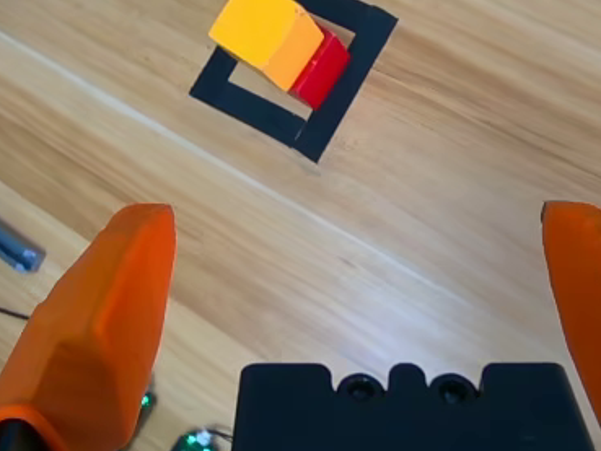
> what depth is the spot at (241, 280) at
Its depth is about 40.0 cm.
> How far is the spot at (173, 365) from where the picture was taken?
Its depth is about 41.0 cm.
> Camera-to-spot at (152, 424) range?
Depth: 41.0 cm.
